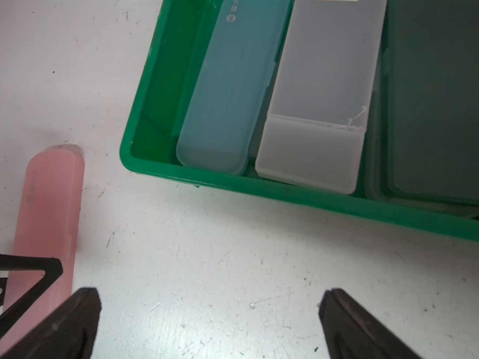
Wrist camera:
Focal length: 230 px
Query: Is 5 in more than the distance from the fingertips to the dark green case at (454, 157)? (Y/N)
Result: N
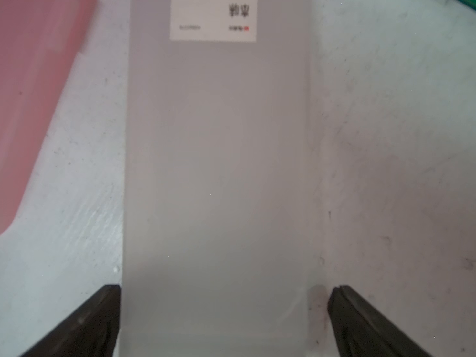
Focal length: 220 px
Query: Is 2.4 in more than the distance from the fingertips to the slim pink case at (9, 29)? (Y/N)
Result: N
